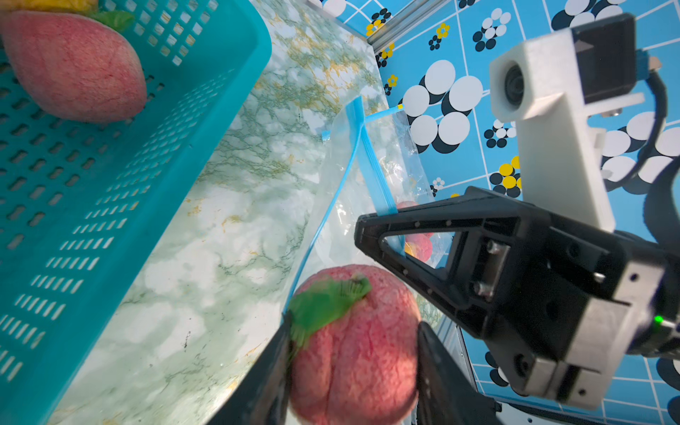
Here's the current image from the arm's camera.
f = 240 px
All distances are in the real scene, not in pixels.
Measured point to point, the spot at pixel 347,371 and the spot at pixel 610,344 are 0.096 meters apart.
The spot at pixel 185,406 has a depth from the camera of 0.202 meters.
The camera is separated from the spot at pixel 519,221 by 0.109 meters.
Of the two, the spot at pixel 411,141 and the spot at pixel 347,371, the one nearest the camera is the spot at pixel 347,371.
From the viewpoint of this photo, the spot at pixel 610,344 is 0.086 meters away.
